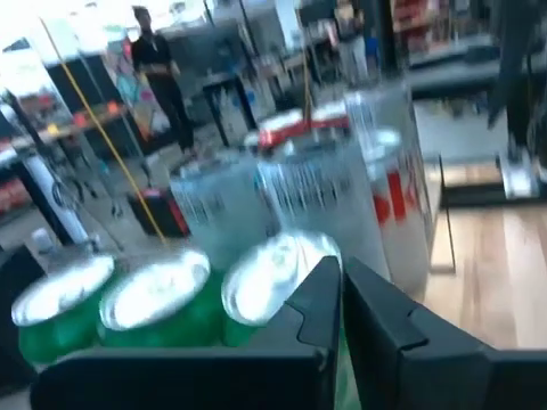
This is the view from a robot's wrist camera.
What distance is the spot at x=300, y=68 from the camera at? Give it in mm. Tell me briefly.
I'd estimate 4907 millimeters.

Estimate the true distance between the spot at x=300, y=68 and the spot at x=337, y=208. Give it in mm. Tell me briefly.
It's about 5064 millimeters.

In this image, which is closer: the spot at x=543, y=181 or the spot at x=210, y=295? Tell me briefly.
The spot at x=210, y=295, by the look of it.

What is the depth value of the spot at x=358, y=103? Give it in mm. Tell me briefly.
The camera is 296 millimeters from the spot at x=358, y=103.

